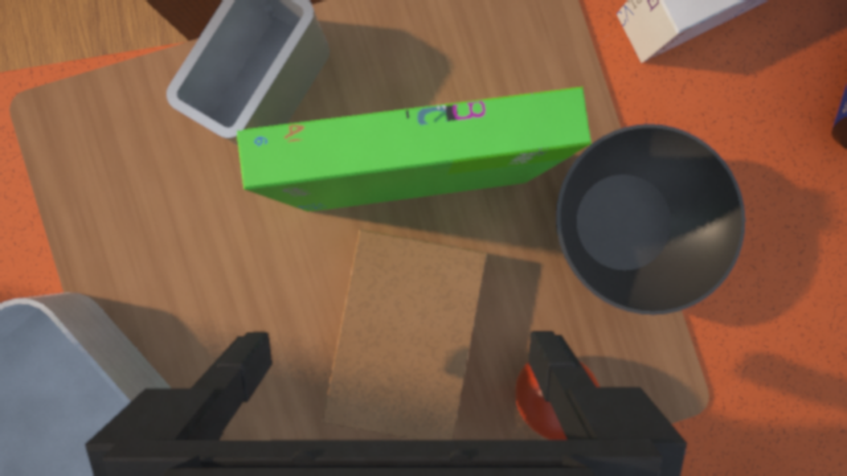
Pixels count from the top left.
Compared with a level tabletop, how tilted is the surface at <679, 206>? 43 degrees
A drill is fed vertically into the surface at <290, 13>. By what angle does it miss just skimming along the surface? 0 degrees
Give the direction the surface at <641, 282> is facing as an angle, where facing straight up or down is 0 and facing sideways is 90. 45 degrees
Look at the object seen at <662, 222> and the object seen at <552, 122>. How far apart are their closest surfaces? 1.0 centimeters
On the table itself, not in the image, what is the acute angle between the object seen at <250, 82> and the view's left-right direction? 59 degrees
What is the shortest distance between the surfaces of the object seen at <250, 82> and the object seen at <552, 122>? 2.2 centimeters
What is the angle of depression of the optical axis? 88 degrees
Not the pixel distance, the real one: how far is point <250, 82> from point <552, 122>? 15.8 centimeters
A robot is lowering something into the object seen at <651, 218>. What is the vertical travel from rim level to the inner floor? 2.4 centimeters
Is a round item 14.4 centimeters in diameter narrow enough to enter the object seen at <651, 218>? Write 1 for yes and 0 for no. 0
